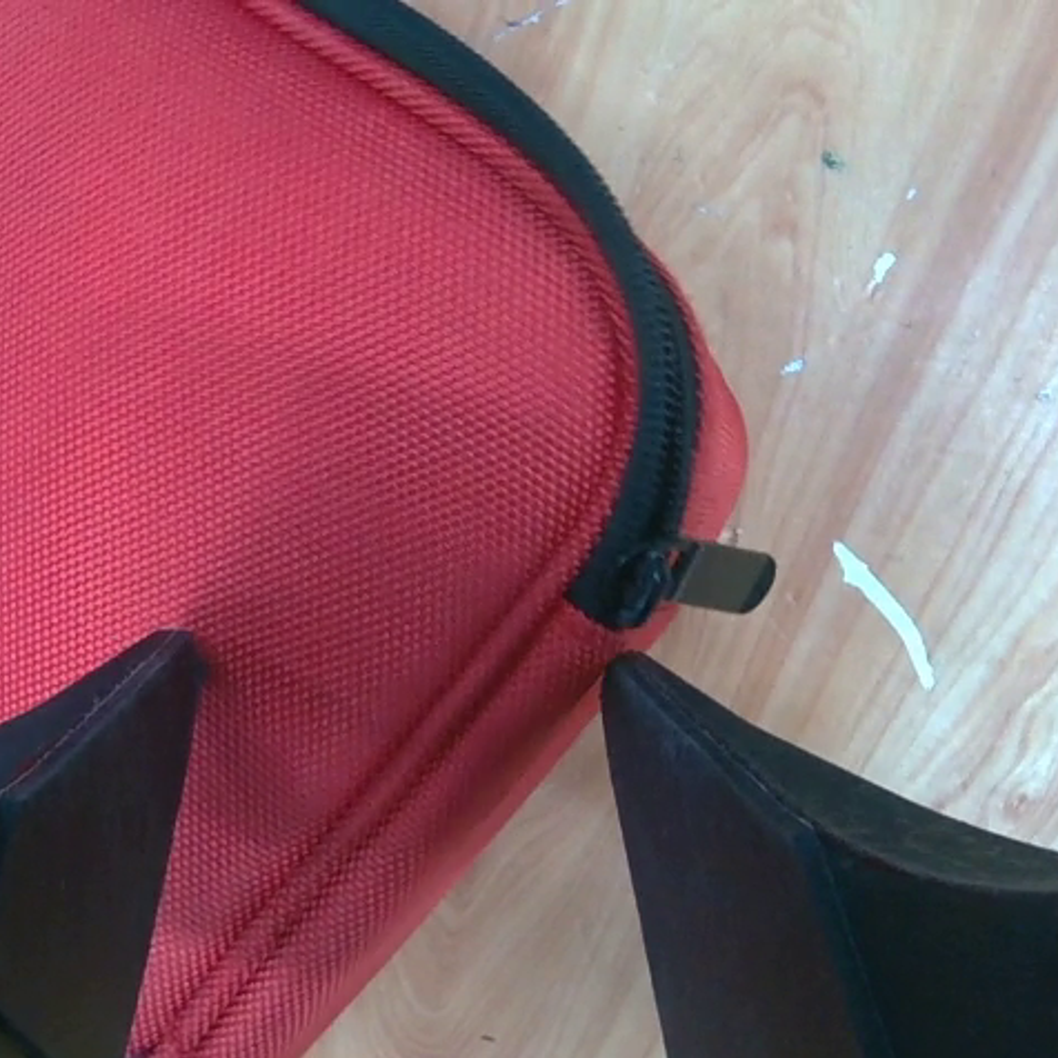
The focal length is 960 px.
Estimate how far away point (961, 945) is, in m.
0.054
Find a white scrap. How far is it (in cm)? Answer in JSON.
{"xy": [859, 576], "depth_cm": 20.0}
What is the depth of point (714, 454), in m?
0.135
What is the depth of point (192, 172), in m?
0.150
